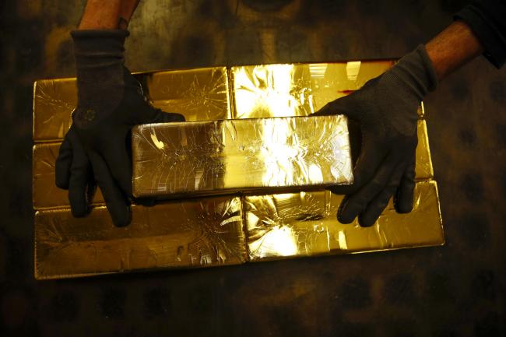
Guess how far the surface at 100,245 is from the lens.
54.7 cm.
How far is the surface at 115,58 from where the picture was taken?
47.4 cm.
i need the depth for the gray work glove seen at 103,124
45.8 cm.
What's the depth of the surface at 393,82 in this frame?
48.2 cm.
